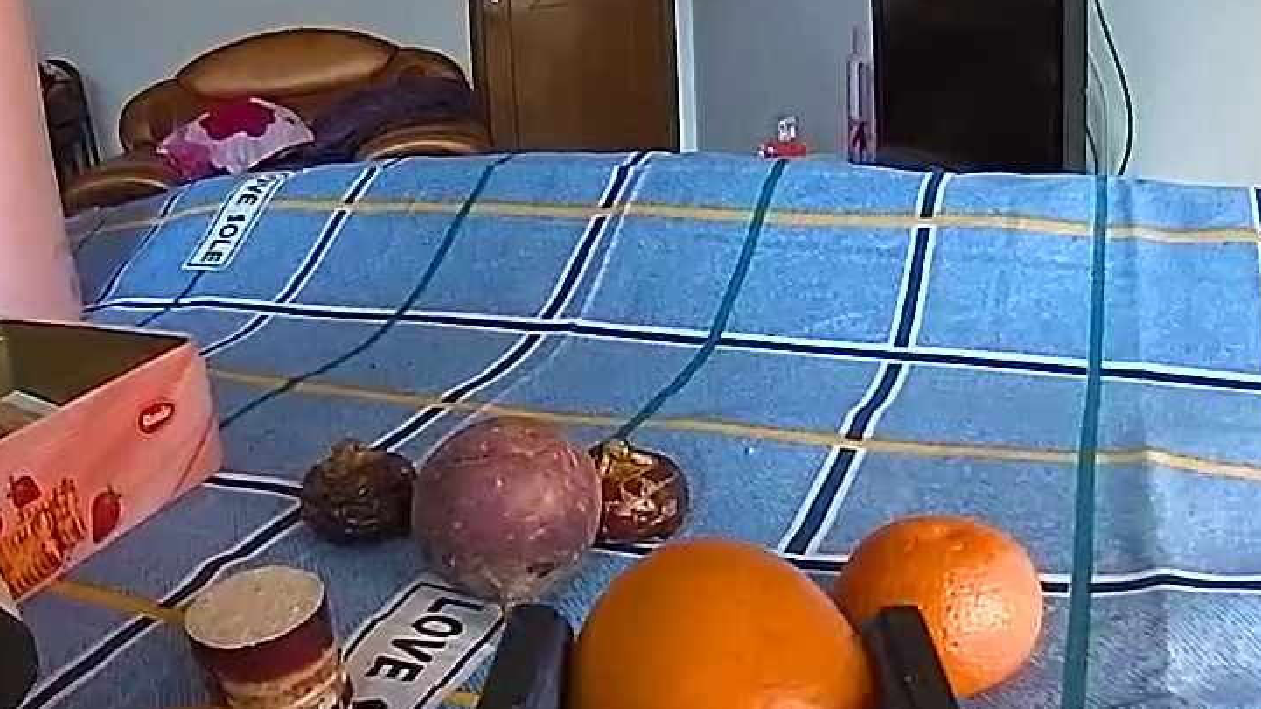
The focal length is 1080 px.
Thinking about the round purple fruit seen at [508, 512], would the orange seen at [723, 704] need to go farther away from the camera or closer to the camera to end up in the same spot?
farther
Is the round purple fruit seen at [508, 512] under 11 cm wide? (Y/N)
Y
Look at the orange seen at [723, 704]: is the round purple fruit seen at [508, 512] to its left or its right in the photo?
left
